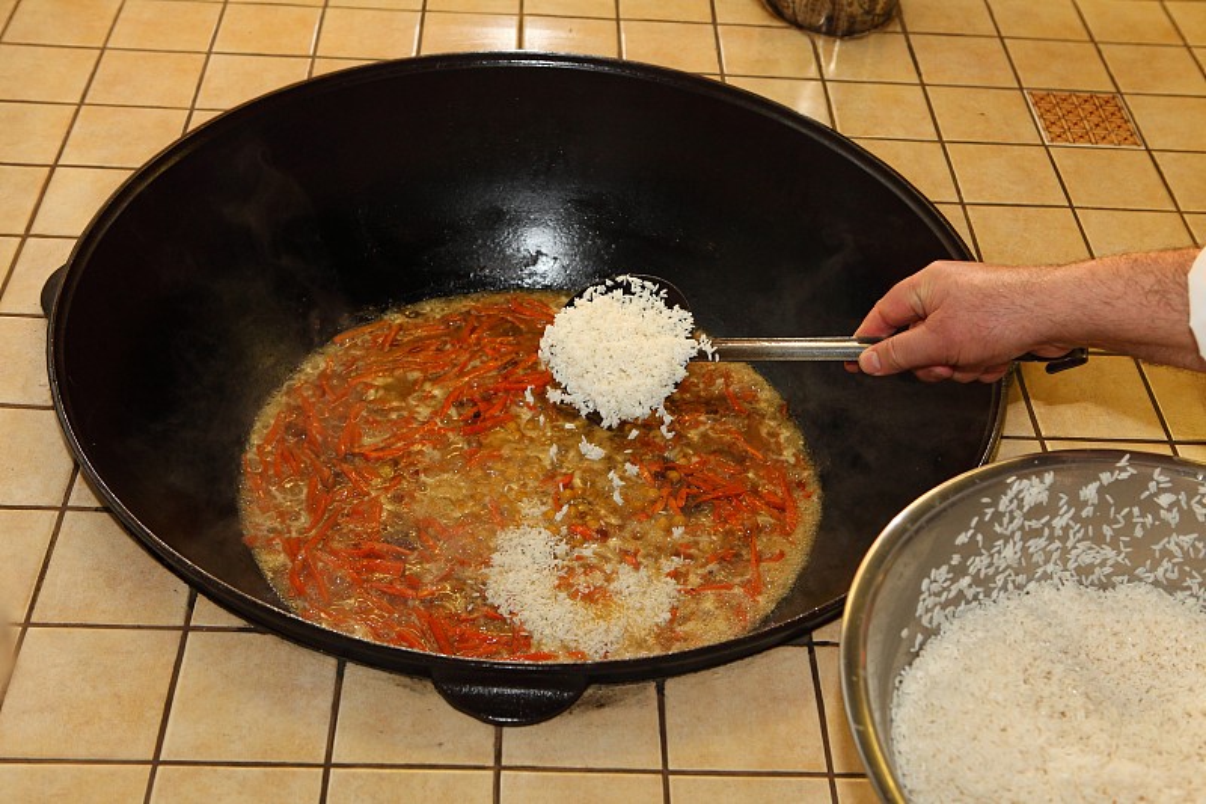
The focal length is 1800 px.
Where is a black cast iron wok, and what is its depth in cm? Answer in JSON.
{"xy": [486, 220], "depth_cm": 151.3}
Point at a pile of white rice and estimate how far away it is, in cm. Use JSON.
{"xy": [569, 614], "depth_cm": 126.0}
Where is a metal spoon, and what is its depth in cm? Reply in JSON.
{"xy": [807, 346], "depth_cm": 124.6}
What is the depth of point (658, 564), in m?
1.31
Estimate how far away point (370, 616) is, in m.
1.26
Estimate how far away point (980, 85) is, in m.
1.64
